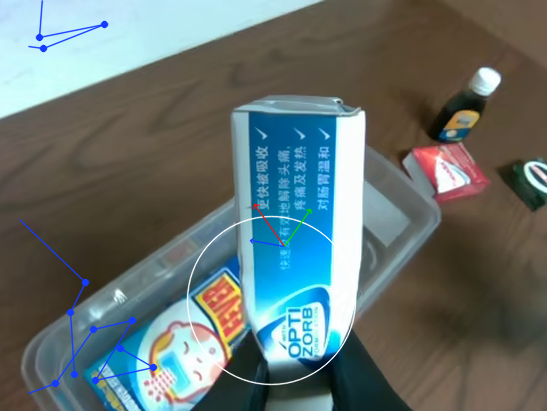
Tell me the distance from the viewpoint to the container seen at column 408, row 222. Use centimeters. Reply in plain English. Looks like 34.3 centimeters.
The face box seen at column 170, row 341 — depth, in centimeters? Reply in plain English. It's roughly 28.2 centimeters from the lens.
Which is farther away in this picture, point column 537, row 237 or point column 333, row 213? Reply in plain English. Point column 537, row 237 lies farther out.
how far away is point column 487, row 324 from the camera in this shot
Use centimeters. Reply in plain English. Around 38.4 centimeters.
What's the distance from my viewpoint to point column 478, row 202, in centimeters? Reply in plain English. The camera is 47.8 centimeters from point column 478, row 202.
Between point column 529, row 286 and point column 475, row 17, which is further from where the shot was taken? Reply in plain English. Point column 475, row 17 is further away.
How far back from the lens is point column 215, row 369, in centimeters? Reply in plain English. 27.5 centimeters, roughly.
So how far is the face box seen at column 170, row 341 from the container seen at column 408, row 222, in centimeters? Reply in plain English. Best guess: 23.1 centimeters.
